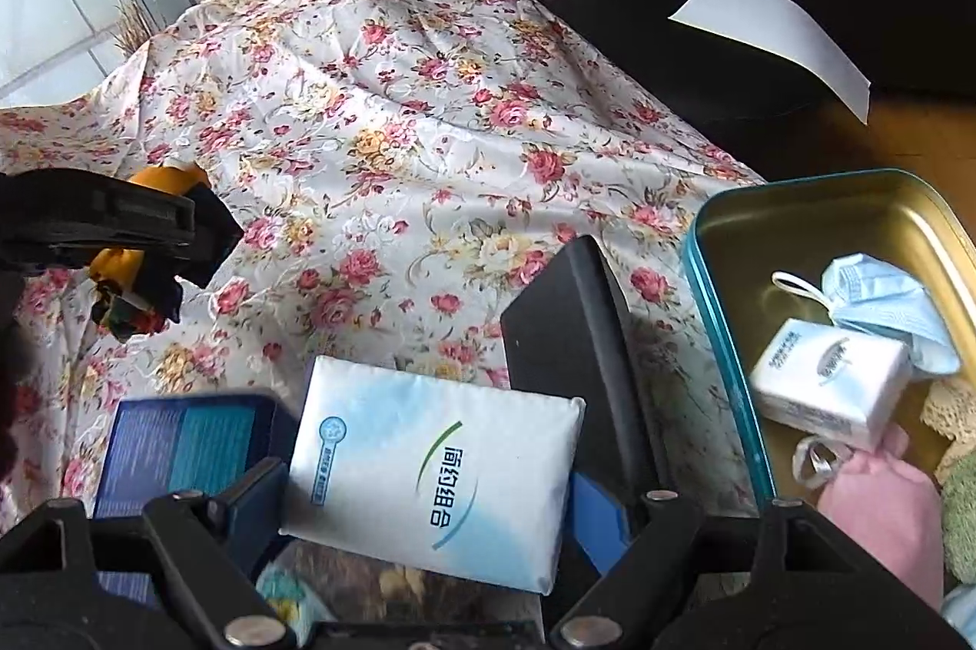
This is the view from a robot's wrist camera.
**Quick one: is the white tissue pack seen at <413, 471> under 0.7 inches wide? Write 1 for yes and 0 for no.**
0

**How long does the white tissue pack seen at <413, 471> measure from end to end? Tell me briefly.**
Maybe 2.5 inches.

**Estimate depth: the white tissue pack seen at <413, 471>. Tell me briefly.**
4.9 inches from the camera.

